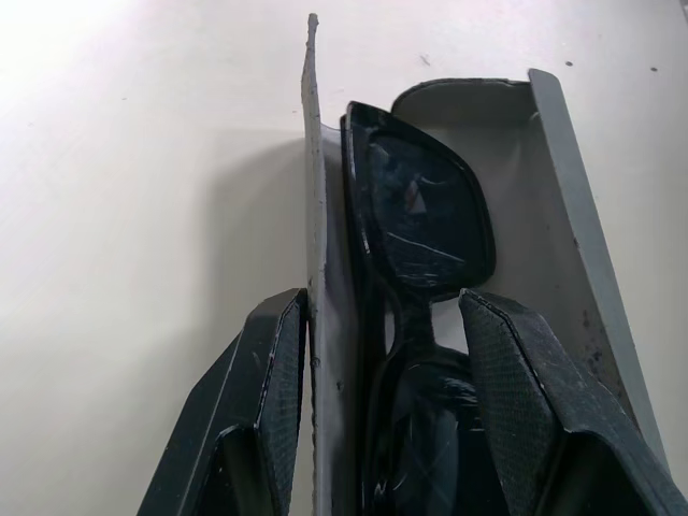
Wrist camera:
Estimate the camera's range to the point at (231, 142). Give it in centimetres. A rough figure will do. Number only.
14
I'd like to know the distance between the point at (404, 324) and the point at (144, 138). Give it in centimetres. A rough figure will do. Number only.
10
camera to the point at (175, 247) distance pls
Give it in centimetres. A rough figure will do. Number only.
13
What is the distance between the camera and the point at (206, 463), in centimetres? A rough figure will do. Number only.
6
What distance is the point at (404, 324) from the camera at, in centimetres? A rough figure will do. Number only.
11
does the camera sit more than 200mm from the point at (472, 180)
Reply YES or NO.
NO
